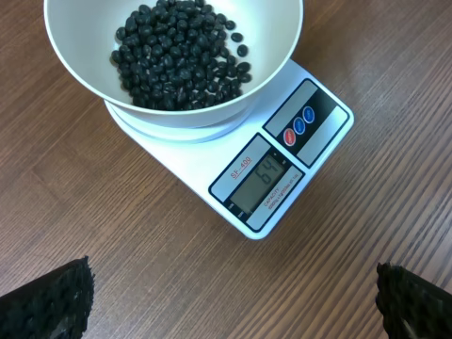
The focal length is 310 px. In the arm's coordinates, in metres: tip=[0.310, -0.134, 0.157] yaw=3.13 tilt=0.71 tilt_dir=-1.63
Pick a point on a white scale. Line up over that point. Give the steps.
White scale: at (248, 160)
Spot straight below the gripper: (232, 260)
Gap right in the picture ≈ 0.011 m
Gap up in the picture ≈ 0.083 m
Picture right, in the arm's axes = (cos(yaw), sin(yaw)) = (cos(3.13), sin(3.13)) = (-1.000, 0.012)
Picture up, in the arm's axes = (-sin(yaw), cos(yaw)) = (-0.012, -1.000)
Move = gap right × picture right + gap up × picture up = 0.011 × (-1.000, 0.012) + 0.083 × (-0.012, -1.000) = (-0.012, -0.083) m
Goal = tip + move = (0.310, -0.134) + (-0.012, -0.083) = (0.298, -0.217) m
Length of the move = √((-0.012)² + (-0.083)²) = 0.084 m
Lined up to begin with (within 0.02 m)? 0.084 ≥ 0.02, so no
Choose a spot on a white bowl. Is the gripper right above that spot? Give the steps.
White bowl: at (83, 22)
Spot straight below the gripper: (232, 260)
Gap right in the picture ≈ -0.114 m
Gap up in the picture ≈ 0.169 m
Picture right, in the arm's axes = (cos(yaw), sin(yaw)) = (cos(3.13), sin(3.13)) = (-1.000, 0.012)
Picture up, in the arm's axes = (-sin(yaw), cos(yaw)) = (-0.012, -1.000)
Move = gap right × picture right + gap up × picture up = -0.114 × (-1.000, 0.012) + 0.169 × (-0.012, -1.000) = (0.112, -0.170) m
Goal = tip + move = (0.310, -0.134) + (0.112, -0.170) = (0.422, -0.304) m
Length of the move = √(0.112² + (-0.170)²) = 0.204 m
Lined up (within 0.02 m)? 0.204 ≥ 0.02, so no
